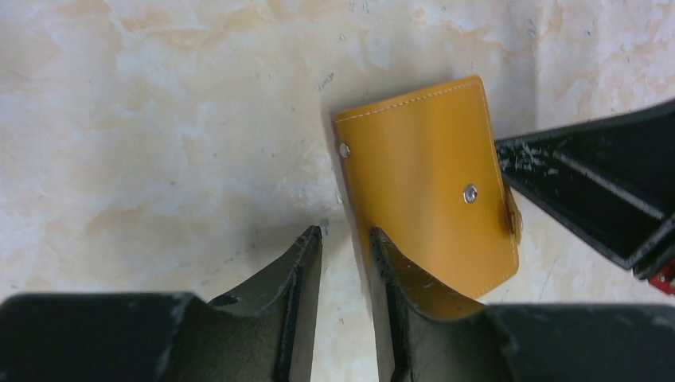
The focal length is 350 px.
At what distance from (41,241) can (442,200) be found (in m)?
0.154

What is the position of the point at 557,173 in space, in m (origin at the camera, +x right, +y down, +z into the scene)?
(0.097, -0.008, 0.155)

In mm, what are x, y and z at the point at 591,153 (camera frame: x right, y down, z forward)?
(106, -16, 145)

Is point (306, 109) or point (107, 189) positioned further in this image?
point (306, 109)

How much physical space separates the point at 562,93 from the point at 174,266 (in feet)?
0.804

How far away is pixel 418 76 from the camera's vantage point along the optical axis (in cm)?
17.1

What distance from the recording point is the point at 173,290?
5.14 inches

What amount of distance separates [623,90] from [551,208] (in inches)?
6.83

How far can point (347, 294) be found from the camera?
0.164 m

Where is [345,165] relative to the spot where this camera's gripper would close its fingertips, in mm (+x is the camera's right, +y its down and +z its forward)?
(1, -31, 3)

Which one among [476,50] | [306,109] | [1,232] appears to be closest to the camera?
[1,232]

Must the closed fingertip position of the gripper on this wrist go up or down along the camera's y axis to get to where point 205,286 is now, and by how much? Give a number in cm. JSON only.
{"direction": "down", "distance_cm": 1.9}

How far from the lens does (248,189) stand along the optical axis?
0.140 m

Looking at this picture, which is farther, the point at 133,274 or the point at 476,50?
the point at 476,50

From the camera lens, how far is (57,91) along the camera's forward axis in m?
0.110

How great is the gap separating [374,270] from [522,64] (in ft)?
0.533

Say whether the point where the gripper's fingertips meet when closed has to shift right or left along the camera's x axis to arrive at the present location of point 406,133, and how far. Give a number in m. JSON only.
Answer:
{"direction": "right", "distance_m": 0.028}

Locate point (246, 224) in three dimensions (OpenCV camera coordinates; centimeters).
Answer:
(-4.0, 1.4, 14.0)

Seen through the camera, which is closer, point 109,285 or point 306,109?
point 109,285

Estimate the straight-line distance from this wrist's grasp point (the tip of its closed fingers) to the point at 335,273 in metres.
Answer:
0.022

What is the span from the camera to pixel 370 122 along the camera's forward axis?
145mm

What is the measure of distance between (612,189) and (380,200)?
0.313 ft

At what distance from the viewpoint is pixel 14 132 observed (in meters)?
0.106

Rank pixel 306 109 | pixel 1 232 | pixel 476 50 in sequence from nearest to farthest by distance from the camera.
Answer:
pixel 1 232, pixel 306 109, pixel 476 50

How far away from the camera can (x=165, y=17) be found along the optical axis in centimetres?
12.1

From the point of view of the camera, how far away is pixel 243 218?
140 millimetres

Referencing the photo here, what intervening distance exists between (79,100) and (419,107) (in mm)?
129
